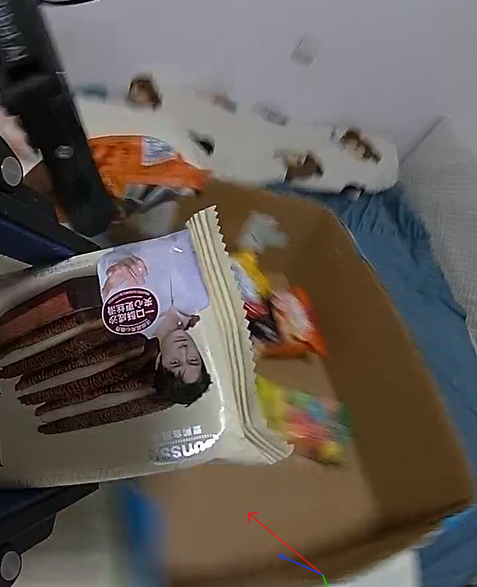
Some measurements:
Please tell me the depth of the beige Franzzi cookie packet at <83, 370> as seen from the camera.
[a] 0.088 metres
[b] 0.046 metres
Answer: a
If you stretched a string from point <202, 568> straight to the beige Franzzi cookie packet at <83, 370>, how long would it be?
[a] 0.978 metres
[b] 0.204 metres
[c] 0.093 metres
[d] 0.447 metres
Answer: b
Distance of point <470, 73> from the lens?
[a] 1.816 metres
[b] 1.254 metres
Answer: b
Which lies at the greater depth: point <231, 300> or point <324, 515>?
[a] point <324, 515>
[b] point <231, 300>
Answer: a
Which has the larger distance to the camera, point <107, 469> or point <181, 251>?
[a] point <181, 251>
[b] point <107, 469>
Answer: a
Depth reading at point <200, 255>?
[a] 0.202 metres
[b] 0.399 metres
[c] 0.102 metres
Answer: c
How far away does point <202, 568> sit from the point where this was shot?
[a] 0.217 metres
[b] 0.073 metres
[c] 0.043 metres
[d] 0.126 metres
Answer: a
